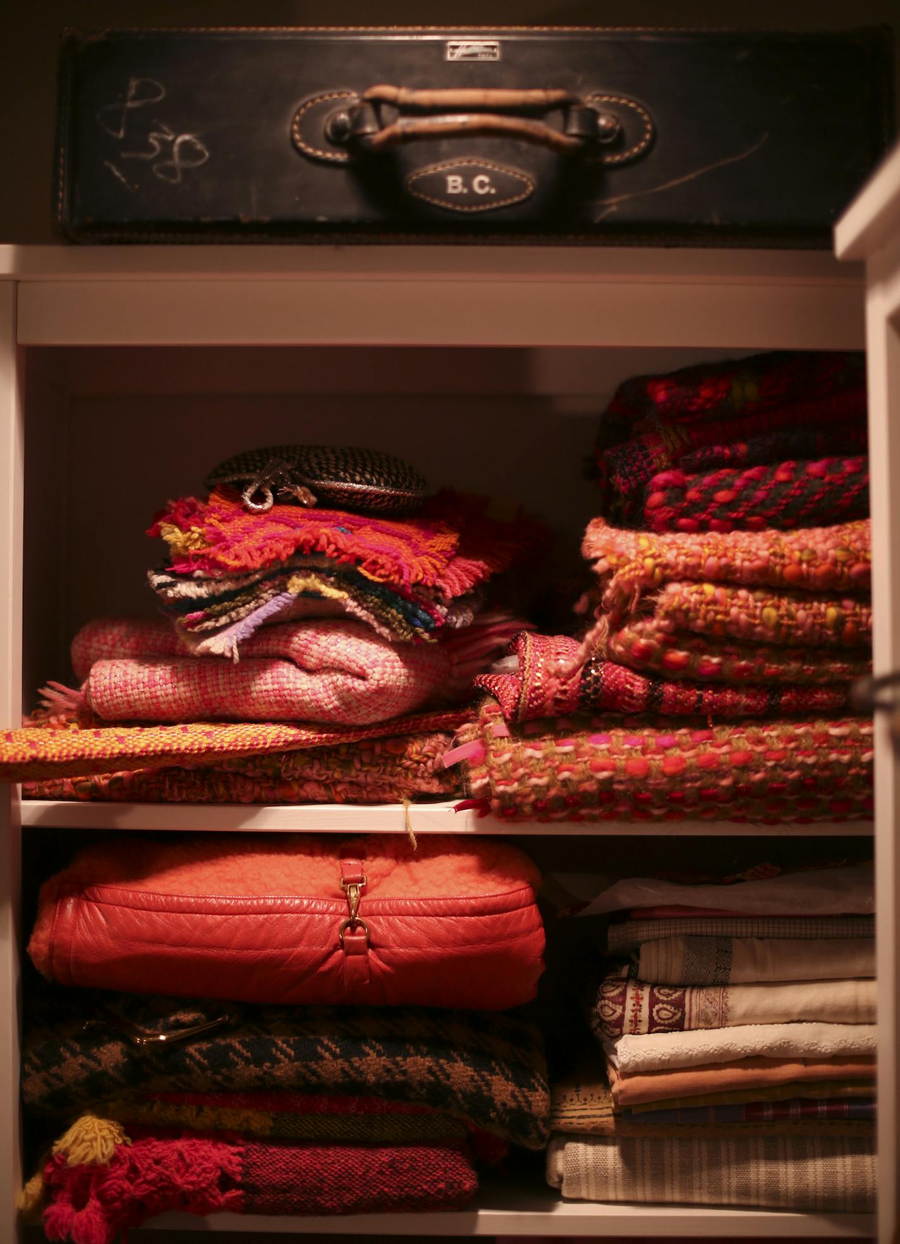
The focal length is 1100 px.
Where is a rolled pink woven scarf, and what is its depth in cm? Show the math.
Pixel: (276, 674)
Edge pixels: (45, 693), (488, 663)
Apparent size = sqrt((488 - 45)**2 + (693 - 663)**2) = 444 px
True size ~ 29.8 cm
Depth = focal length * true size / apparent size = 1100 * 29.8 / 444 = 73.8 cm
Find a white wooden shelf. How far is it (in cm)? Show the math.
Pixel: (394, 817)
Edge pixels: (21, 811), (866, 830)
Apparent size = sqrt((866 - 21)**2 + (830 - 811)**2) = 845 px
True size ~ 56.8 cm
Depth = focal length * true size / apparent size = 1100 * 56.8 / 845 = 73.9 cm
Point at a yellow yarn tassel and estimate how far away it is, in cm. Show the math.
Pixel: (76, 1152)
Edge pixels: (19, 1201), (118, 1124)
Apparent size = sqrt((118 - 19)**2 + (1201 - 1124)**2) = 125 px
True size ~ 8.4 cm
Depth = focal length * true size / apparent size = 1100 * 8.4 / 125 = 73.9 cm
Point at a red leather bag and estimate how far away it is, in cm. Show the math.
Pixel: (297, 920)
Edge pixels: (40, 916), (540, 927)
Apparent size = sqrt((540 - 40)**2 + (927 - 916)**2) = 500 px
True size ~ 33.0 cm
Depth = focal length * true size / apparent size = 1100 * 33.0 / 500 = 72.6 cm
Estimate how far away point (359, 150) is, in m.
0.633
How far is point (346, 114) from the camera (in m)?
0.621
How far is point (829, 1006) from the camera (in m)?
0.748
